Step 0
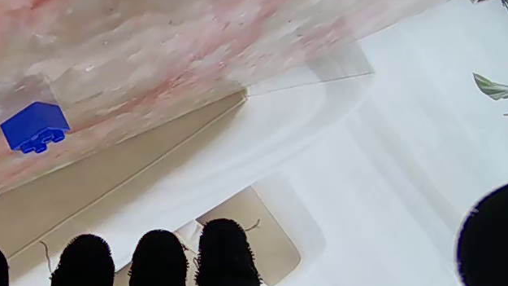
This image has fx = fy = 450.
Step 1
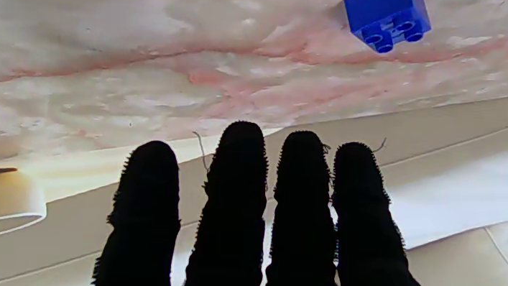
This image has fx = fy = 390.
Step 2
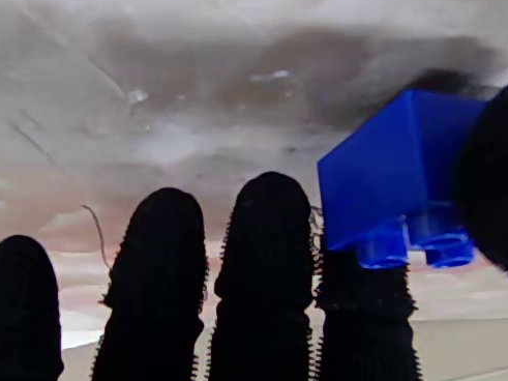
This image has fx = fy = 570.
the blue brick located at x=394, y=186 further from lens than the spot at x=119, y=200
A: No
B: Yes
A
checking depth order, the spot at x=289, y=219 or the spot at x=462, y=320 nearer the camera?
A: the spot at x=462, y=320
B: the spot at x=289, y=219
B
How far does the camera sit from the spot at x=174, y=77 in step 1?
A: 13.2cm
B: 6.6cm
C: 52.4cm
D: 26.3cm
D
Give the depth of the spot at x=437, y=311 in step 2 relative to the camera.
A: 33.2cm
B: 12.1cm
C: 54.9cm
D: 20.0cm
A
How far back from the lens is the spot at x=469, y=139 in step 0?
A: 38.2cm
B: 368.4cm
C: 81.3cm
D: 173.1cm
C
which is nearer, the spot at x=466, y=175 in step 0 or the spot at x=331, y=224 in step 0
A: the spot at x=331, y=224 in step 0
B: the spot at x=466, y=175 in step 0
A
